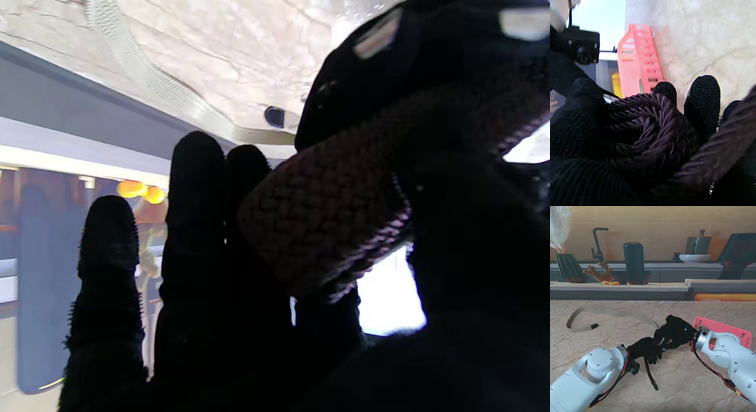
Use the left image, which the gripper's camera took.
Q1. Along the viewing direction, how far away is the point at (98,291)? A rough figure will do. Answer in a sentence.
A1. Seen from the camera, the point at (98,291) lies at a depth of 99 mm.

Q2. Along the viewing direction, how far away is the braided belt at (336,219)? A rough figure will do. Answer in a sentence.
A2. Seen from the camera, the braided belt at (336,219) lies at a depth of 94 mm.

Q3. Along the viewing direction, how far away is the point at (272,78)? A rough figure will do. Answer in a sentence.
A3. Seen from the camera, the point at (272,78) lies at a depth of 384 mm.

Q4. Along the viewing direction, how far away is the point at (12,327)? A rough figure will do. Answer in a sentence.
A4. Seen from the camera, the point at (12,327) lies at a depth of 306 mm.

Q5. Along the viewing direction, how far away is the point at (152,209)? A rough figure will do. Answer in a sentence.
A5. Seen from the camera, the point at (152,209) lies at a depth of 511 mm.

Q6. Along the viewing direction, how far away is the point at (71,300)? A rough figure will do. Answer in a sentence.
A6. Seen from the camera, the point at (71,300) lies at a depth of 367 mm.

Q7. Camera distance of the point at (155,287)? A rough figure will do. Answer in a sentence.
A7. The distance from the camera to the point at (155,287) is 499 mm.

